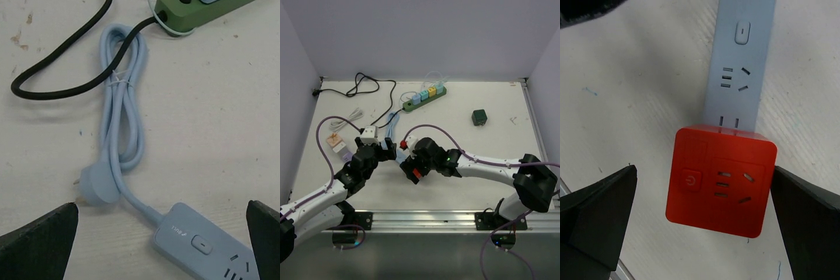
the light blue strip @ (208, 253) forward distance from tips along the gripper's axis: 2.0 centimeters
the light blue strip @ (208, 253) horizontal side vs hand: right
